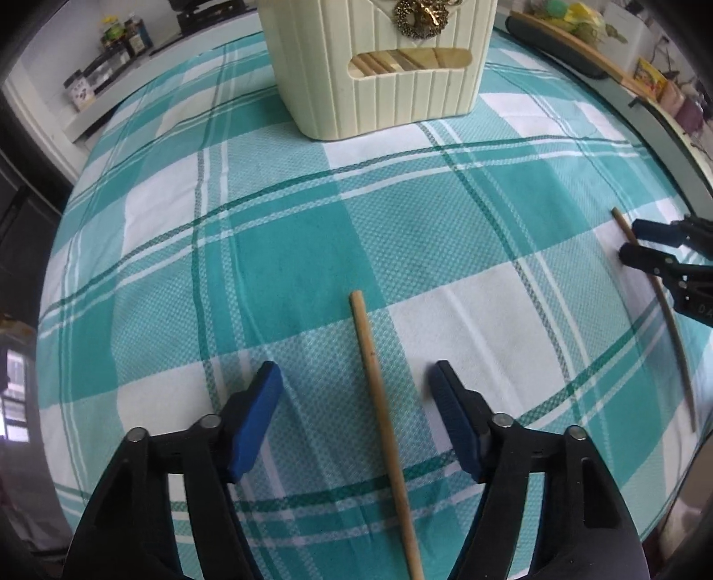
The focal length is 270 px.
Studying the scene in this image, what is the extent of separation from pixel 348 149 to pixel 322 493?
20.6cm

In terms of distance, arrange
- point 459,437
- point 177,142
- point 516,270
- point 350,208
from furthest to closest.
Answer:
point 177,142 → point 350,208 → point 516,270 → point 459,437

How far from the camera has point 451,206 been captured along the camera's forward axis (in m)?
0.15

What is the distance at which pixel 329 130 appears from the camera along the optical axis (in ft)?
0.55

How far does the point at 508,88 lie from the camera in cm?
21.5

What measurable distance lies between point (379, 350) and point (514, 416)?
0.248 ft

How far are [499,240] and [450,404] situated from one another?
101 millimetres

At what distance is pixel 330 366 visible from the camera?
0.12 meters

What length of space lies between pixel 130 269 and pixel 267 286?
0.393 ft

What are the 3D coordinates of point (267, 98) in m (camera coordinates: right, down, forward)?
(-0.087, -0.198, 0.215)

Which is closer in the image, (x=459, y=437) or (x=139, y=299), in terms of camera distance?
(x=459, y=437)

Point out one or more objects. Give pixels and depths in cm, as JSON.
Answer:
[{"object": "wooden stick", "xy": [379, 401], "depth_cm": 11.6}, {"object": "cream ribbed utensil holder", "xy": [379, 67], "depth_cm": 13.3}]

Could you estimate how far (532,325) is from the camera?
0.12 meters

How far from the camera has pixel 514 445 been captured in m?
0.06

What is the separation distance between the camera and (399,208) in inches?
6.02

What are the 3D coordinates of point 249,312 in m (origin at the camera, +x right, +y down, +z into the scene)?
(-0.054, 0.009, 0.135)

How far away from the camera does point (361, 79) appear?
13.5 centimetres

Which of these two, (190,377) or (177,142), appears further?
(177,142)
